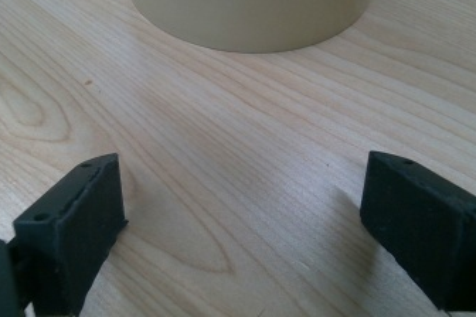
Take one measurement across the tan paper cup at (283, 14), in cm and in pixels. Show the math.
True span ~ 10.1 cm
Edge pixels: (143, 14), (360, 14)
Span in the image = 360 - 143 = 217 px
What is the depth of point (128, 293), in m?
0.090
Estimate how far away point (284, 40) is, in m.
0.132
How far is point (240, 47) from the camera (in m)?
0.135
